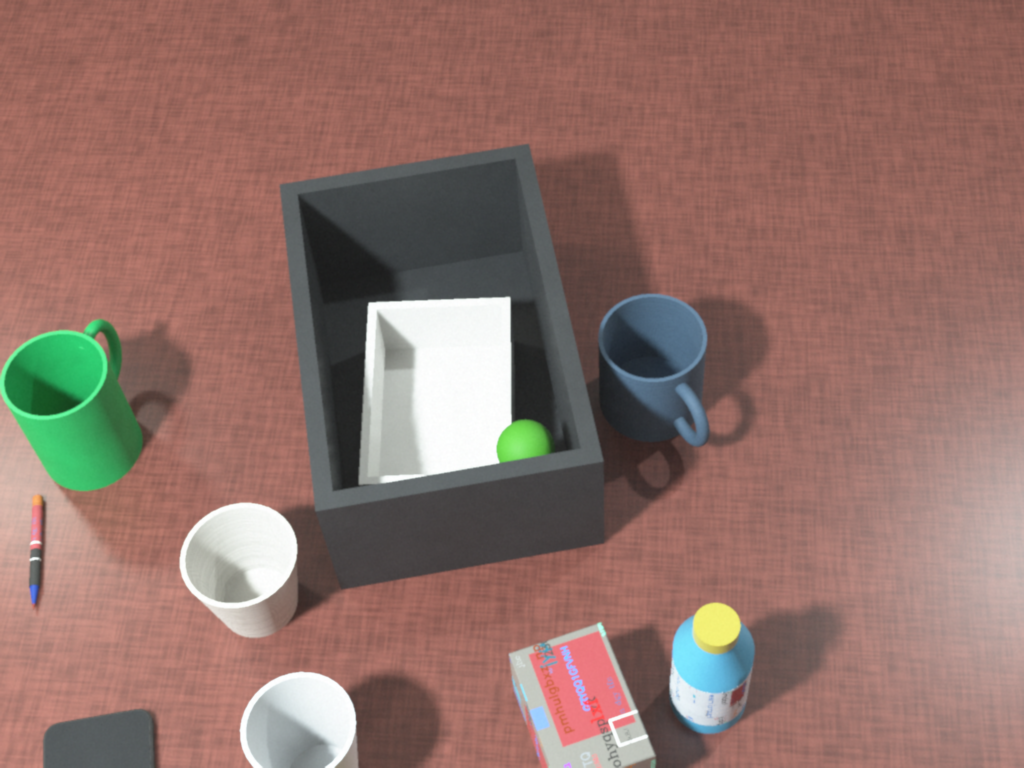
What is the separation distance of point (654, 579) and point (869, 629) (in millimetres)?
158

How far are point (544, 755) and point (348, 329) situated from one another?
1.385 feet

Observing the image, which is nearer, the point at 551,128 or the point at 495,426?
the point at 495,426

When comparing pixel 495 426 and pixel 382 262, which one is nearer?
pixel 495 426

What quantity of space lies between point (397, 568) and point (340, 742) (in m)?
0.137

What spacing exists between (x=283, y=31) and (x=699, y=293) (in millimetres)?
501

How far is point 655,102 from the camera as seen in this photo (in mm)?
1420

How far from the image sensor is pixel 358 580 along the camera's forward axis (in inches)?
45.47

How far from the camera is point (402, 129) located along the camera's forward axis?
4.654 feet

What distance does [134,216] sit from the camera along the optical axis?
1378 millimetres

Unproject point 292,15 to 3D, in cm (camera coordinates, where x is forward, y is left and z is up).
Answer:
(151.0, 21.3, 35.7)

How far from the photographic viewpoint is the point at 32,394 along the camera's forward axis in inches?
47.58

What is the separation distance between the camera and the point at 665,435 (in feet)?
3.981

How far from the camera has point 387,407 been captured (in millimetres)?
1244

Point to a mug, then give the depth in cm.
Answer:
[60, 385], 122.9 cm

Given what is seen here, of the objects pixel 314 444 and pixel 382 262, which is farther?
pixel 382 262

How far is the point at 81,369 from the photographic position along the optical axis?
121.9cm

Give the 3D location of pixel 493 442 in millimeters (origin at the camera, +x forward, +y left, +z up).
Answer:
(1220, 14, -46)

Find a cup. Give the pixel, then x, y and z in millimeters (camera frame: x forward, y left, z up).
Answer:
(244, 568), at (1167, 200, -138)
